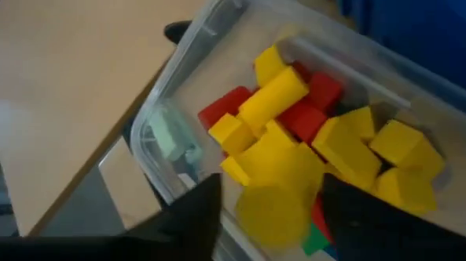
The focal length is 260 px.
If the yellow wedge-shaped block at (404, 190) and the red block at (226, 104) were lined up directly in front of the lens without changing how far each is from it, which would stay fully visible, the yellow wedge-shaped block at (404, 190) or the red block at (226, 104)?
the yellow wedge-shaped block

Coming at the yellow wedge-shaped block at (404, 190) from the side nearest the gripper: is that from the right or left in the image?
left

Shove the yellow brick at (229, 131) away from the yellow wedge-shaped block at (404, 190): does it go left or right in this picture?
left

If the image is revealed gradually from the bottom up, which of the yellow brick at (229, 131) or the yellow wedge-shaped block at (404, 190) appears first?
the yellow wedge-shaped block

